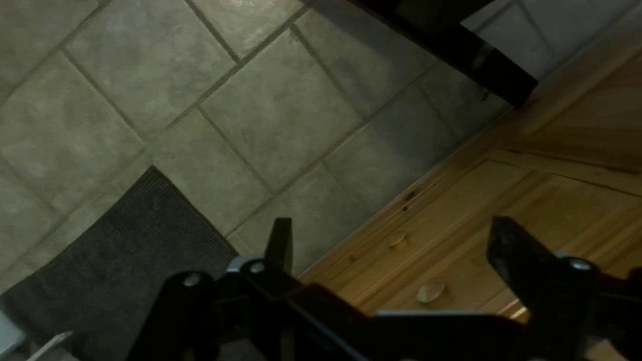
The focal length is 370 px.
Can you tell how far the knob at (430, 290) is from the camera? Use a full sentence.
The knob at (430, 290) appears at a camera distance of 52.5 cm.
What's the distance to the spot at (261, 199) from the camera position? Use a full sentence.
The depth of the spot at (261, 199) is 103.2 cm.
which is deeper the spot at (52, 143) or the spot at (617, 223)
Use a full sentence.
In this photo, of the spot at (52, 143) and the spot at (617, 223), the more distant one is the spot at (52, 143).
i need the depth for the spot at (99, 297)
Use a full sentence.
The spot at (99, 297) appears at a camera distance of 105.0 cm.
